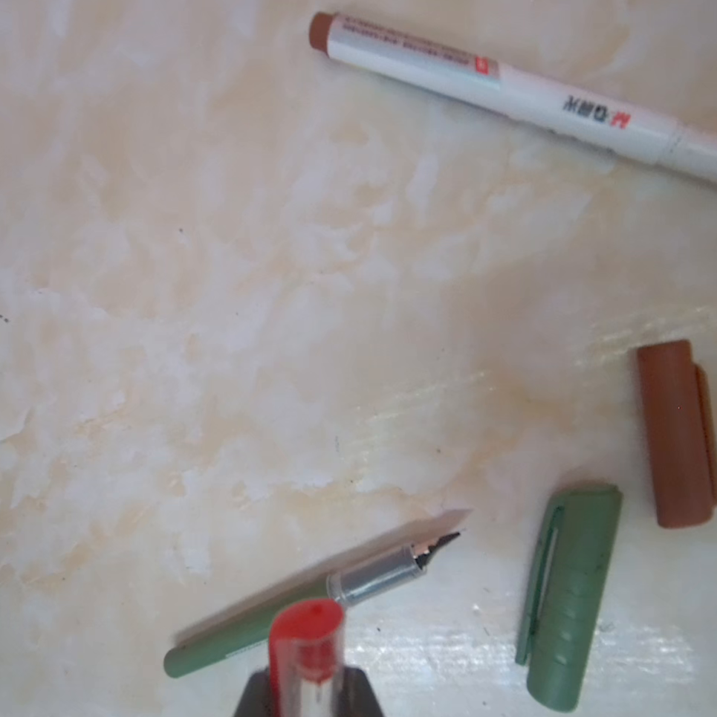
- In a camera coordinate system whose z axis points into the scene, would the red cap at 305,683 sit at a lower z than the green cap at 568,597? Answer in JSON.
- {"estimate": "yes"}
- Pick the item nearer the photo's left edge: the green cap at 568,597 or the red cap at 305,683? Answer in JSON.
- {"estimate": "the red cap"}
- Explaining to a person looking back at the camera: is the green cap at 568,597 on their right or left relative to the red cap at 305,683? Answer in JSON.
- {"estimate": "left"}
